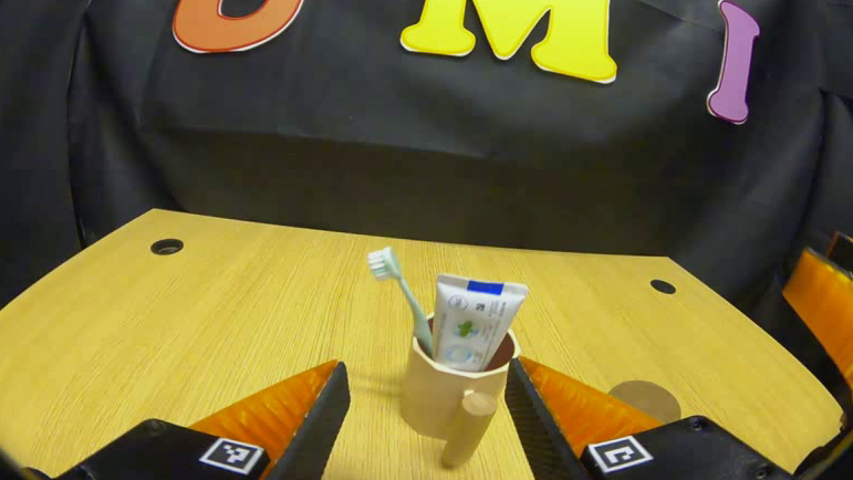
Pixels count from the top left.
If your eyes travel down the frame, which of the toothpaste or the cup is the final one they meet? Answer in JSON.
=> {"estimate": "the cup"}
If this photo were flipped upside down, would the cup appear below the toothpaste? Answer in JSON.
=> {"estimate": "no"}
